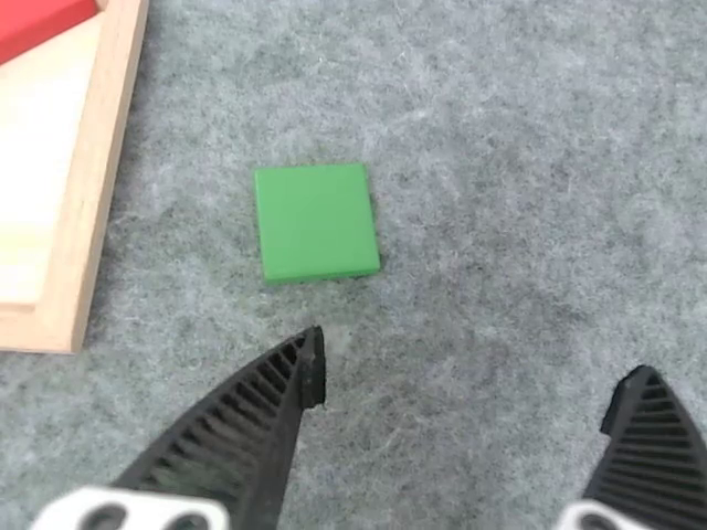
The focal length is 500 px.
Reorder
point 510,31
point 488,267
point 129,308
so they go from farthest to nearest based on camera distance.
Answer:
point 510,31
point 488,267
point 129,308

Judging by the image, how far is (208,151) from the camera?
166 mm

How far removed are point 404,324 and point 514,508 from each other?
0.210 ft

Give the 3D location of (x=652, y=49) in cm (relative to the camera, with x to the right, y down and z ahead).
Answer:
(12.6, -8.7, 20.8)

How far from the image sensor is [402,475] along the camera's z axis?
149 mm

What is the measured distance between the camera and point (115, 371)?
14.4 cm

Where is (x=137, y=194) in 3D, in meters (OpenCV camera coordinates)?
(-0.066, -0.020, 0.158)

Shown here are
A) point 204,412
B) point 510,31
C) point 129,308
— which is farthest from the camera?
point 510,31

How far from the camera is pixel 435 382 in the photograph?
0.16 m

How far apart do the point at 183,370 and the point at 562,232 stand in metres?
0.14

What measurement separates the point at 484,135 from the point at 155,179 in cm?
11.6

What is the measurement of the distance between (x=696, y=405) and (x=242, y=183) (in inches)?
6.74

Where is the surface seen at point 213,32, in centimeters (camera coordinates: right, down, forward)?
(-4.7, -7.9, 17.6)

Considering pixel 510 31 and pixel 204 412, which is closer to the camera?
pixel 204 412

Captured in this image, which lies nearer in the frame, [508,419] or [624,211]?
[508,419]

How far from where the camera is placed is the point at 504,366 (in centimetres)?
16.3

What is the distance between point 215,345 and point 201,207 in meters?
0.04

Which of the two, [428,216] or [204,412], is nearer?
[204,412]

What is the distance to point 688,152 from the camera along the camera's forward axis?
0.648 feet

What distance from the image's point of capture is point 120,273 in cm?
15.1

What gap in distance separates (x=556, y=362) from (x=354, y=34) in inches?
5.36

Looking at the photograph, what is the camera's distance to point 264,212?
0.15m

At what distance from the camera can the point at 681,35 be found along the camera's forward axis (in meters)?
0.21
